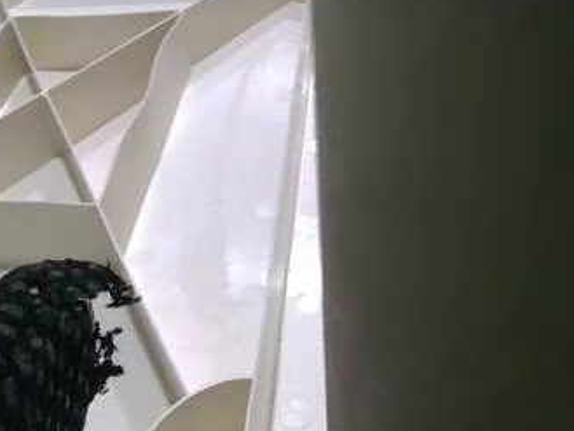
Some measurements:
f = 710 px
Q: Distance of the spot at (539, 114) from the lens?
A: The camera is 5.5 centimeters from the spot at (539, 114).
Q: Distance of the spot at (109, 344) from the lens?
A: The camera is 9.7 centimeters from the spot at (109, 344).
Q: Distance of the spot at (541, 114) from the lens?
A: The camera is 5.5 centimeters from the spot at (541, 114).
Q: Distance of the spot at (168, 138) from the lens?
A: The camera is 32.7 centimeters from the spot at (168, 138).
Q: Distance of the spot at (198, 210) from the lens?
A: The camera is 28.4 centimeters from the spot at (198, 210).
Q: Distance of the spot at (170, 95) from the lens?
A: The camera is 33.9 centimeters from the spot at (170, 95).
